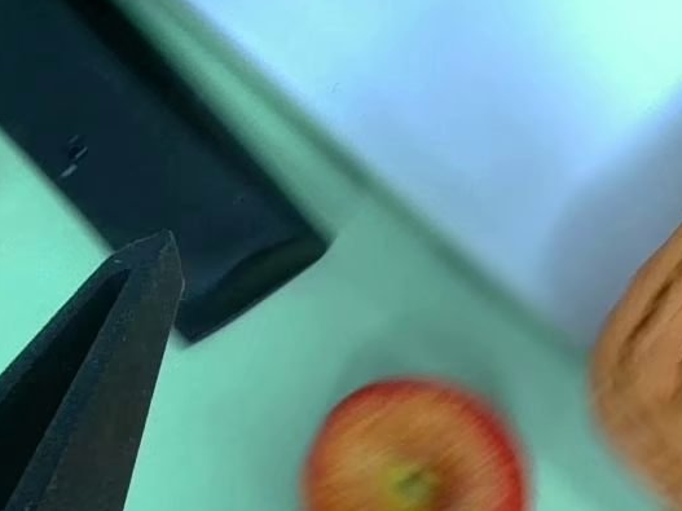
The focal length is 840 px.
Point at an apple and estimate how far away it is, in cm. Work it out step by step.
Pixel: (412, 481)
Endpoints: (303, 490), (524, 490)
Size in pixels = 524 − 303 = 221 px
True size ≈ 7.0 cm
Distance from the camera = focal length × true size ÷ size in pixels = 840 × 7.0 ÷ 221 = 26.6 cm
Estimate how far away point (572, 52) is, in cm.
36.7
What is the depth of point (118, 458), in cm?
9.7
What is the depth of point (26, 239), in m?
0.342
